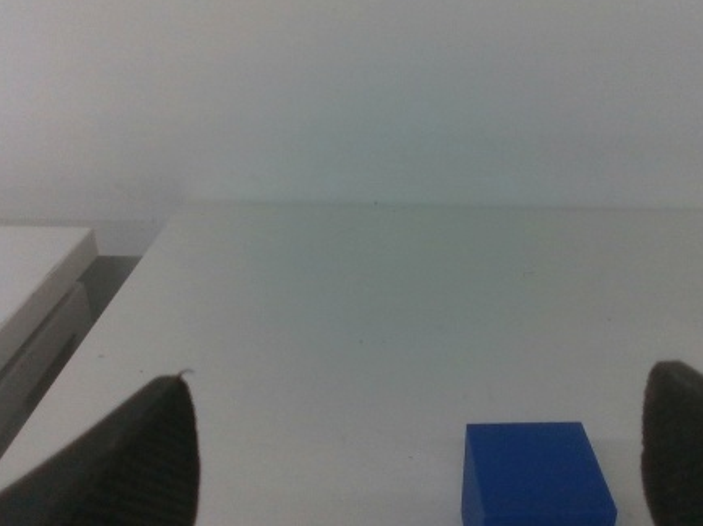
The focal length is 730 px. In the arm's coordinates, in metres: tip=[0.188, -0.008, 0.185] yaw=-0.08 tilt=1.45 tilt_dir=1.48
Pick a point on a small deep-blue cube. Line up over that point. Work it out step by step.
Small deep-blue cube: pixel (533, 478)
Spot straight below the gripper: below the image
Gap right in the image ≈ 0.057 m
Gap up in the image ≈ 0.119 m
Image right, in the arm's axes = (cos(yaw), sin(yaw)) = (cos(-0.08), sin(-0.08)) = (0.997, -0.080)
Image up, in the arm's axes = (-sin(yaw), cos(yaw)) = (0.080, 0.997)
Move = gap right * image right + gap up * image up = 0.057 * (0.997, -0.080) + 0.119 * (0.080, 0.997) = (0.066, 0.114) m
Target = tip + move = (0.188, -0.008) + (0.066, 0.114) = (0.254, 0.106) m
Distance to move = sqrt(0.066^2 + 0.114^2) = 0.132 m
Lined up to begin with (within 0.02 m)? 0.132 >= 0.02, so no
